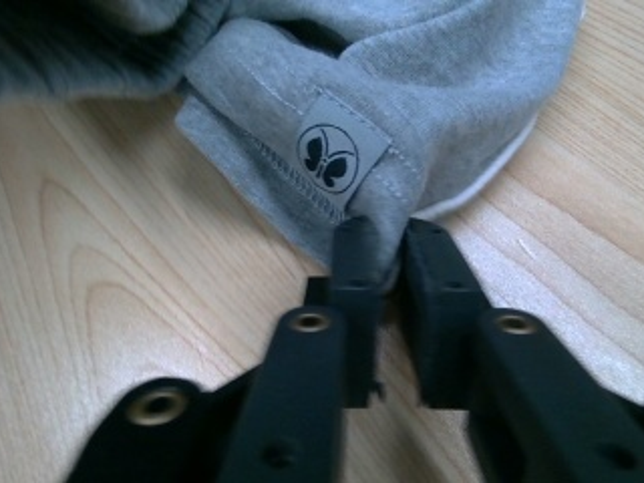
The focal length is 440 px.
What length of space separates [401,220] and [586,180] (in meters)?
0.066

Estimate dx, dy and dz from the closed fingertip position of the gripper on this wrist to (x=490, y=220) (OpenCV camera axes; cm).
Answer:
(2.9, -1.2, 0.5)

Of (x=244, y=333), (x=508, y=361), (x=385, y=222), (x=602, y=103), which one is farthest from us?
(x=602, y=103)

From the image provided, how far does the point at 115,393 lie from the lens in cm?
10.9

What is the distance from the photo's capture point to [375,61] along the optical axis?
10.5 centimetres

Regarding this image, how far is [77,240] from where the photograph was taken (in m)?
0.132

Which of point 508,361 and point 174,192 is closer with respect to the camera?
point 508,361

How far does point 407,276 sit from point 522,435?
1.60 inches

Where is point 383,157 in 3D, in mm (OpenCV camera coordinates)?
(13, -17, 90)

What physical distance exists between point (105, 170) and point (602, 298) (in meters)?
0.149

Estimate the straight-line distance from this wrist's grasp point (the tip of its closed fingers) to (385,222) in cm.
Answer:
2.3

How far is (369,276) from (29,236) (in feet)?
0.365

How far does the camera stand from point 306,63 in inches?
3.92

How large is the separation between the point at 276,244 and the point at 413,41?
64 millimetres

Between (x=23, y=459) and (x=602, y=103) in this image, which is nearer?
(x=23, y=459)

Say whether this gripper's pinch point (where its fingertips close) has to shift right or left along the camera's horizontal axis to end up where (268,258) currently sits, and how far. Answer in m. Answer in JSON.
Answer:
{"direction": "left", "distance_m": 0.031}

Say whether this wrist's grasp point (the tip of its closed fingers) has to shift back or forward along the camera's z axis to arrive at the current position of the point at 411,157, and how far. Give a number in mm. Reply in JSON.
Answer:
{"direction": "back", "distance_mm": 22}

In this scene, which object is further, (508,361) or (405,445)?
(405,445)

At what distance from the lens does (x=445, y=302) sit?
0.073 meters

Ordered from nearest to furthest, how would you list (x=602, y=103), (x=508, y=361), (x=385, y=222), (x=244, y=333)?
(x=508, y=361) → (x=385, y=222) → (x=244, y=333) → (x=602, y=103)

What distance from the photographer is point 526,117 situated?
0.368 feet

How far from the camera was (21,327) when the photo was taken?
0.121 meters

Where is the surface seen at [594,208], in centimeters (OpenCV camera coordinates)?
(7.5, -0.9, 11.5)

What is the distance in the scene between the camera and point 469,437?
0.070m

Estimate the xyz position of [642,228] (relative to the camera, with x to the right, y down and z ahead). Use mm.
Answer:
(86, -4, 111)

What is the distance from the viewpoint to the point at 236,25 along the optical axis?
0.113m

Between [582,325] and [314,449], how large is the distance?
0.083m
